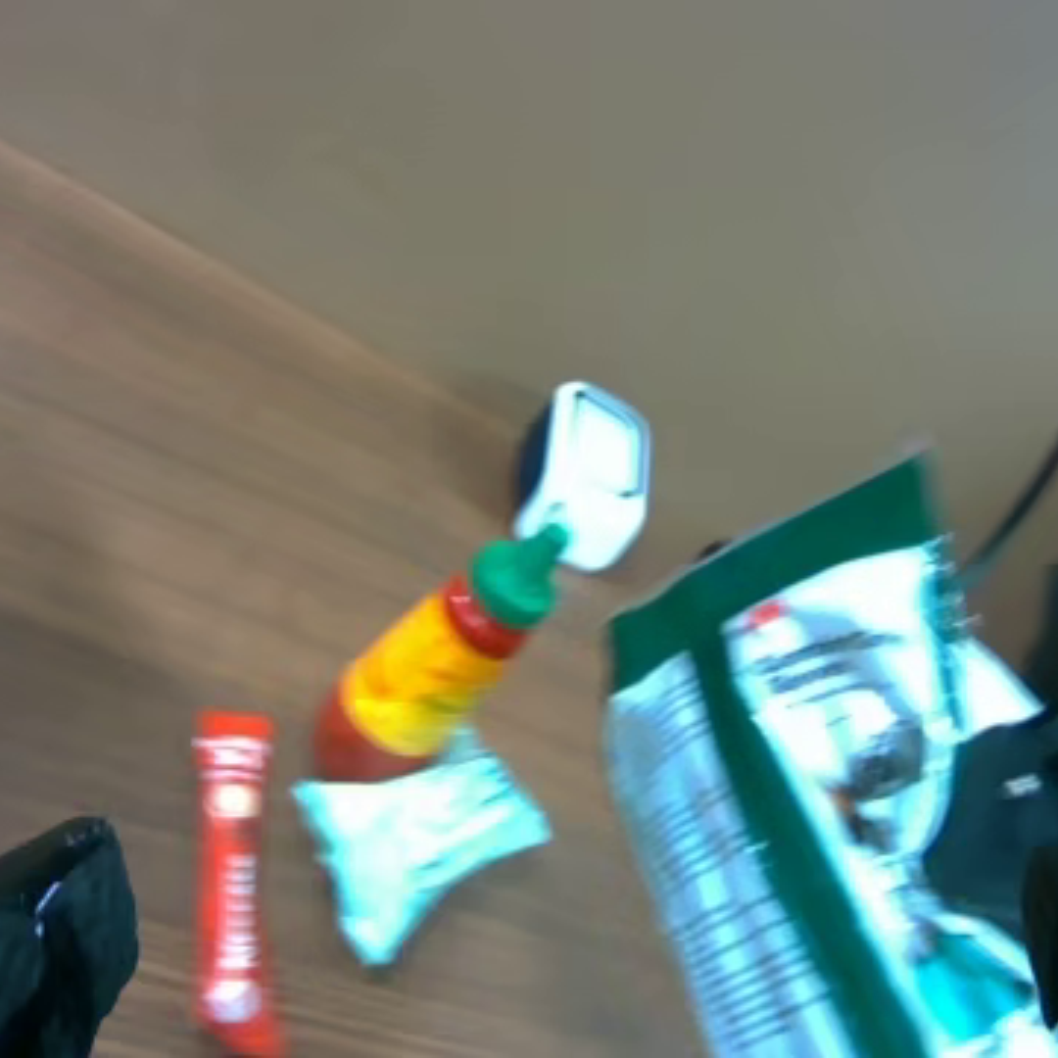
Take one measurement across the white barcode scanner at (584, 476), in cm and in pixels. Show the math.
Physical size ≈ 10.8 cm
Endpoints: (524, 446), (645, 507)
Size in the image = √((645 − 524)² + (507 − 446)²) = 136 px
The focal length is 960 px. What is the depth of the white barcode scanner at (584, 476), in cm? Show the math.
Depth = focal length × physical size ÷ size in the image = 960 × 10.8 ÷ 136 = 76.2 cm
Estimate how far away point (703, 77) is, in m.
0.671
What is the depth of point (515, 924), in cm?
48.7
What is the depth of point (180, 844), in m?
0.405
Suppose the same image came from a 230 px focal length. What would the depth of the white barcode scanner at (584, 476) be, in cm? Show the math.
Depth = focal length × physical size ÷ size in the image = 230 × 10.8 ÷ 136 = 18.3 cm
